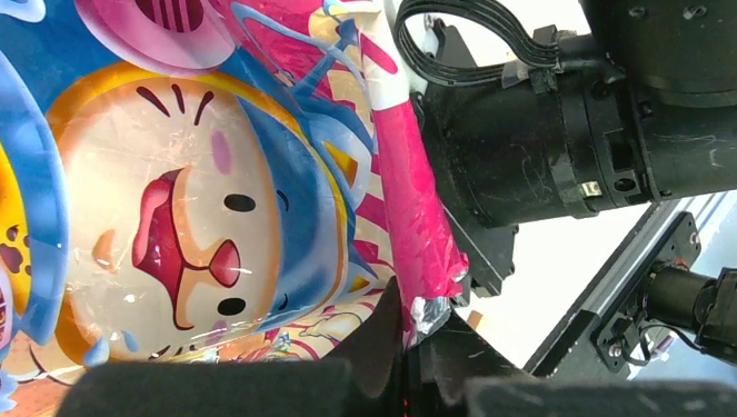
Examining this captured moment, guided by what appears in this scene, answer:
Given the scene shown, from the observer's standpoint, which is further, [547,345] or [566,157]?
[547,345]

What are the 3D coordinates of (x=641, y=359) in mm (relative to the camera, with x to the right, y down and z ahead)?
(316, 175, 519)

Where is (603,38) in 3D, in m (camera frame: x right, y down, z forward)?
(0.061, -0.044, 0.120)

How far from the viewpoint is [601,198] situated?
5.68 inches

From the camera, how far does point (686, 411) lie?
0.029 metres

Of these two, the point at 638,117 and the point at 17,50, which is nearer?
the point at 638,117

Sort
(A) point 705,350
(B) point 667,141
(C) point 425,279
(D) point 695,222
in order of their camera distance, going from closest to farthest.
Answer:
(C) point 425,279 < (B) point 667,141 < (A) point 705,350 < (D) point 695,222

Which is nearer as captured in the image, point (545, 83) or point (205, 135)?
point (545, 83)

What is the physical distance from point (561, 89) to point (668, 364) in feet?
1.909

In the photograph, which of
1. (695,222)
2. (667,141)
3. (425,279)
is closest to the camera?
(425,279)

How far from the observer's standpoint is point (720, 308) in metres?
0.417

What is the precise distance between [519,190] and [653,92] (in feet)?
0.159

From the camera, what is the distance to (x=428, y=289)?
9.8 centimetres

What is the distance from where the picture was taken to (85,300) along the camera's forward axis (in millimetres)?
156

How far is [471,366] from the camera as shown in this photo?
0.254 feet

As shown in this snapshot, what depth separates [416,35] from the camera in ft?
0.549

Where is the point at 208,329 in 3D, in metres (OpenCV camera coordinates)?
(-0.054, 0.041, 0.167)

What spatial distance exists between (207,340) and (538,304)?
1.105 ft

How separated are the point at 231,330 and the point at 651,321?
1.636ft

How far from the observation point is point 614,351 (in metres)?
0.487

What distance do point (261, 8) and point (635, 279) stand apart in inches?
19.44

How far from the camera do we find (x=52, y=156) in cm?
15.1
